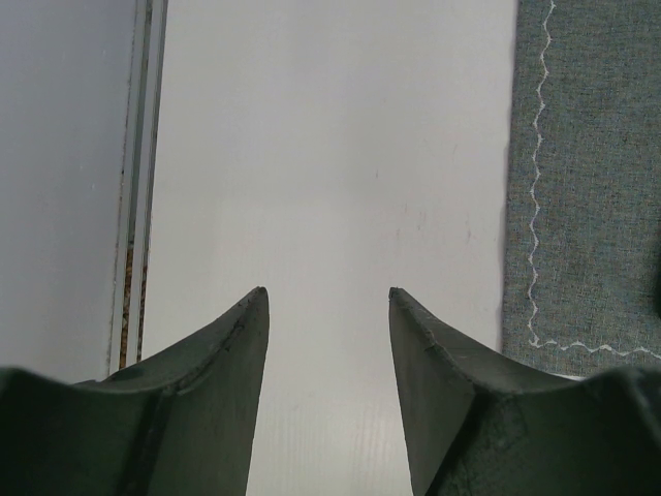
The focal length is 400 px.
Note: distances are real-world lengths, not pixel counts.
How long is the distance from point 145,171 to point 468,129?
276 mm

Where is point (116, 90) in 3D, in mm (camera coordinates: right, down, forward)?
(-200, -146, 366)

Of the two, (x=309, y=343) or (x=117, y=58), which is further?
(x=117, y=58)

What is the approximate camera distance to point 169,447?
2.38 inches

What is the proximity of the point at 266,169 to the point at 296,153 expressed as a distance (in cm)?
2.6

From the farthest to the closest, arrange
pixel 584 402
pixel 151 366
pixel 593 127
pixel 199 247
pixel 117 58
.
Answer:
pixel 117 58
pixel 199 247
pixel 593 127
pixel 151 366
pixel 584 402

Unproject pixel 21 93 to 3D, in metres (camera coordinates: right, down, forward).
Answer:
(-0.221, -0.110, 0.281)

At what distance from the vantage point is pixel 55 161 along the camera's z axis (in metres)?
0.312

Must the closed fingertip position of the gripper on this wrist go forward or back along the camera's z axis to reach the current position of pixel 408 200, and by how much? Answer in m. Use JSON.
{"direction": "forward", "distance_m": 0.139}

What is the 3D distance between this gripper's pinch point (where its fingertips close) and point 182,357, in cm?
7.1

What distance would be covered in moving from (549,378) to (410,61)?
0.896ft

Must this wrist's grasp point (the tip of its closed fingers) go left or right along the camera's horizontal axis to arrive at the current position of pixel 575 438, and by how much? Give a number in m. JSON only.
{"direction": "right", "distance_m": 0.028}

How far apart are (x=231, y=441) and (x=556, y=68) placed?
302mm

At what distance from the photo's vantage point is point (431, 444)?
89mm

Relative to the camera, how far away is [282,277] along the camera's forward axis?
30.5cm

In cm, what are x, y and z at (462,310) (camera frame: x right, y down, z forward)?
(9.0, 4.3, 28.0)

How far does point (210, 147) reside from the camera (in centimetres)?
31.8

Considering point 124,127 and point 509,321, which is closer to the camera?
point 509,321

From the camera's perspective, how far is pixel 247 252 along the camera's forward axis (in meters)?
0.310

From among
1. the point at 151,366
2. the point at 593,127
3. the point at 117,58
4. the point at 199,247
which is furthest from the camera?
the point at 117,58

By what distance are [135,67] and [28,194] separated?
161 millimetres

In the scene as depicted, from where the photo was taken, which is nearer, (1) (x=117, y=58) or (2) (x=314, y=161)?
(2) (x=314, y=161)

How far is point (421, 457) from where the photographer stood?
0.097 metres

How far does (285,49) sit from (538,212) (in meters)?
0.222

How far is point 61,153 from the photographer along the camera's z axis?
1.038ft

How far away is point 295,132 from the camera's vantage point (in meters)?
0.306

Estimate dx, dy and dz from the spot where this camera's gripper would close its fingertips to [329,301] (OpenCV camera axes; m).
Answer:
(0.000, 0.020, 0.148)
